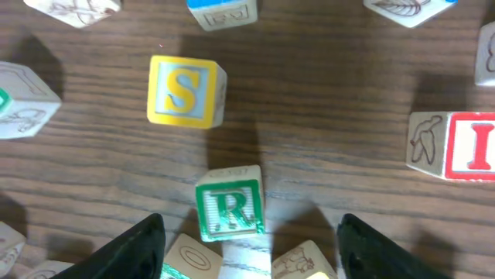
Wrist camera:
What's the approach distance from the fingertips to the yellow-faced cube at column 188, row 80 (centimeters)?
4.0 centimeters along the approach axis.

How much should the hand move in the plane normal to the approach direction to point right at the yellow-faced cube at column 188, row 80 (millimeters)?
Move 26 millimeters to the left and 47 millimeters up.

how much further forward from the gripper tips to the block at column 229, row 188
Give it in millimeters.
Close to 22 millimeters.

